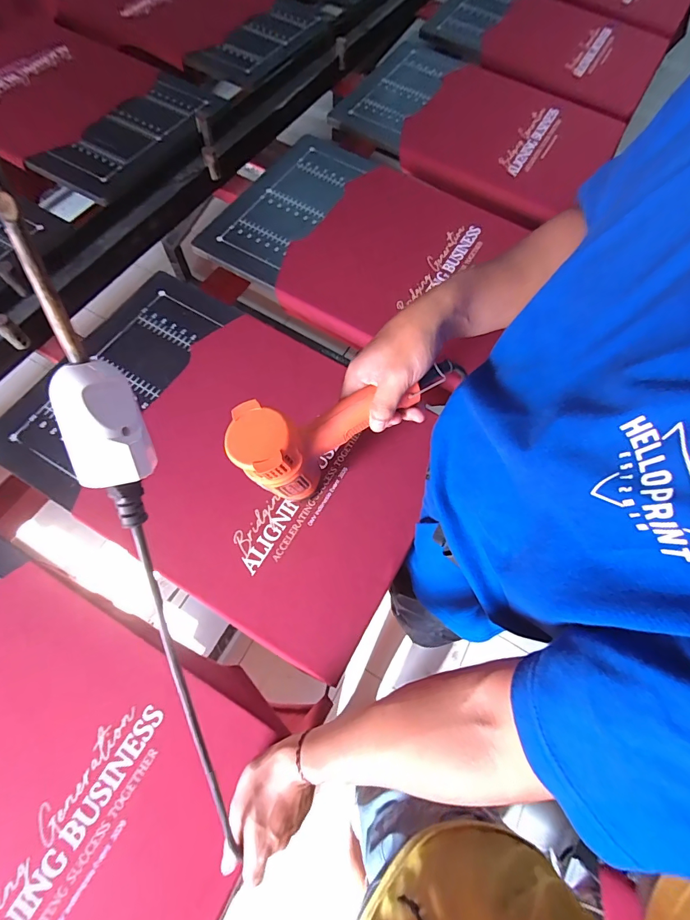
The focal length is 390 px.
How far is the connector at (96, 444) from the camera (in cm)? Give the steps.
Opposite edges: (74, 362), (134, 529)
Real size ~ 9.9 cm
Size in the image = sqrt((134 - 74)**2 + (529 - 362)**2) = 177 px
Depth = focal length * real size / size in the image = 390 * 9.9 / 177 = 21.8 cm
